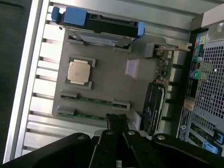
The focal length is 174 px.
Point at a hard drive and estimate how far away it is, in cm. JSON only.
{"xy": [101, 27], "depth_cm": 22.1}
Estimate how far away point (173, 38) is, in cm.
38.4
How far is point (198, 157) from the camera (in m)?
0.082
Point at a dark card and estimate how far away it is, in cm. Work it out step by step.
Location: (153, 102)
Endpoints: (147, 133), (158, 85)
Span in pixels = √((158 − 147)² + (133 − 85)²) = 49 px
Real span ≈ 9.0 cm
Distance = focal length × real span / span in pixels = 174 × 9.0 / 49 = 32.0 cm
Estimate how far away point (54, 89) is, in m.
0.375
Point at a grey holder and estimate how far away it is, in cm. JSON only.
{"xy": [109, 77], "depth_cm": 37.0}
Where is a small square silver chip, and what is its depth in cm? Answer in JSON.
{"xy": [78, 72], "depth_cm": 35.4}
